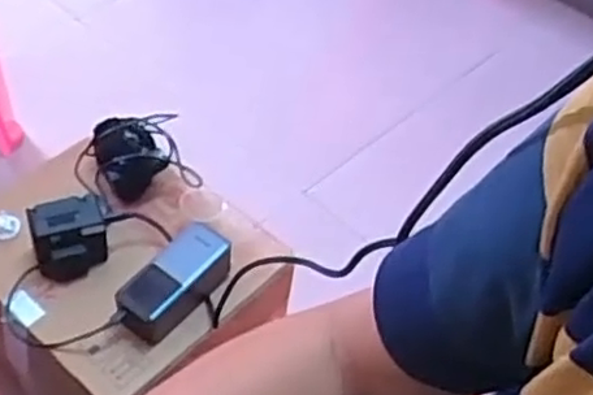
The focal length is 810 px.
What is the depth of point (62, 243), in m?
0.846
